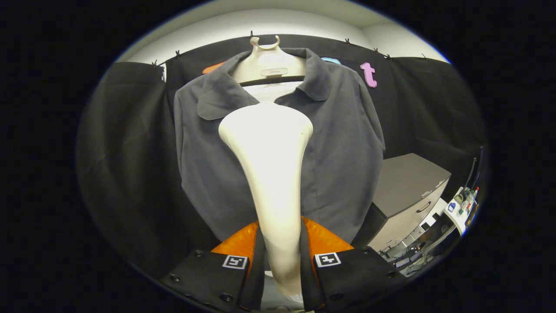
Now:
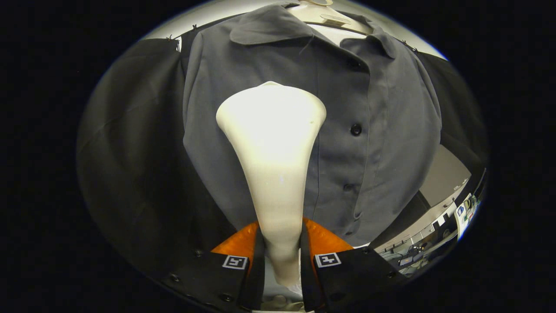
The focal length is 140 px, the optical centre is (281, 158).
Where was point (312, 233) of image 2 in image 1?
on the gripper
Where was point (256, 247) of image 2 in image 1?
on the gripper
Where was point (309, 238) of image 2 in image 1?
on the gripper
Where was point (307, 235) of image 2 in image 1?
on the gripper
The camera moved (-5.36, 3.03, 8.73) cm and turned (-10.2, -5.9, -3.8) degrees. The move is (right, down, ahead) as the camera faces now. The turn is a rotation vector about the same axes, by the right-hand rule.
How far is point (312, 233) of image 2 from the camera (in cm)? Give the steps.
Match in image 1: it moves with the camera, so can't triangulate
Depth by eye ≈ 10.3 cm
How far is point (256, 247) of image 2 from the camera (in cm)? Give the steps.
Match in image 1: it moves with the camera, so can't triangulate
Depth by eye ≈ 8.3 cm
